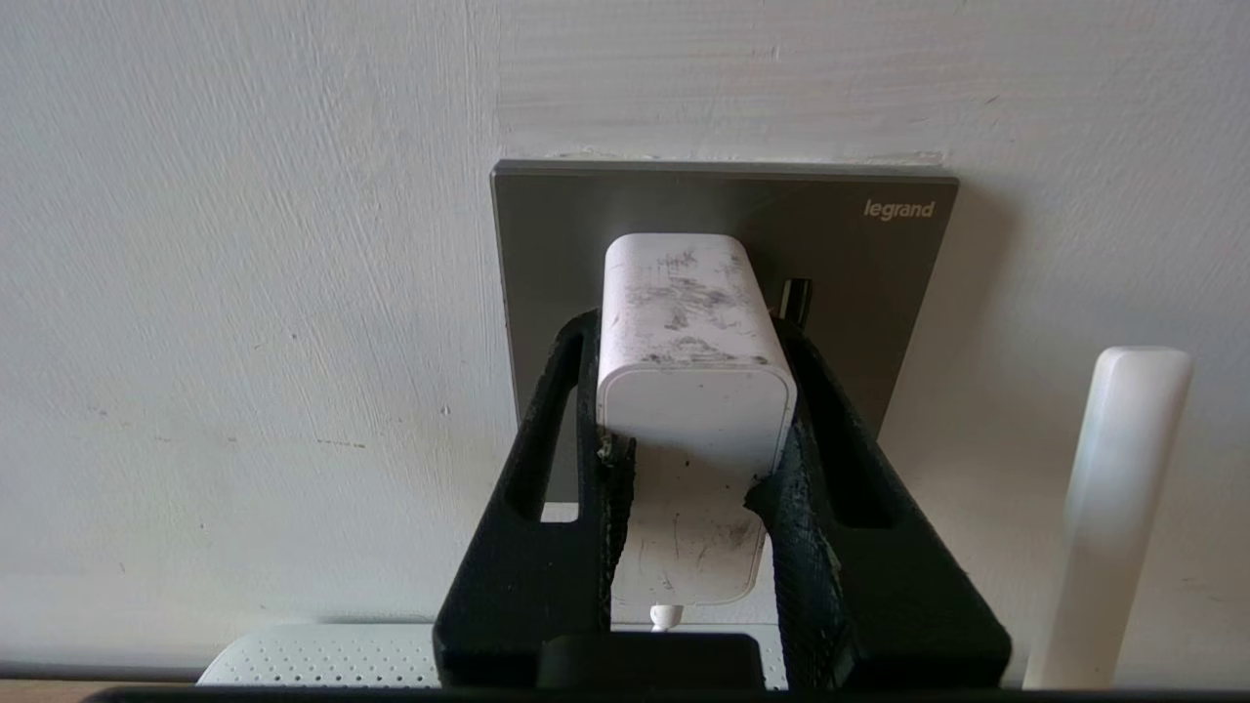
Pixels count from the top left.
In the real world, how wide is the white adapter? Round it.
3 cm
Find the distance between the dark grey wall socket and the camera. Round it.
12 cm
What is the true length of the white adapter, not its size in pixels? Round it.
7 cm
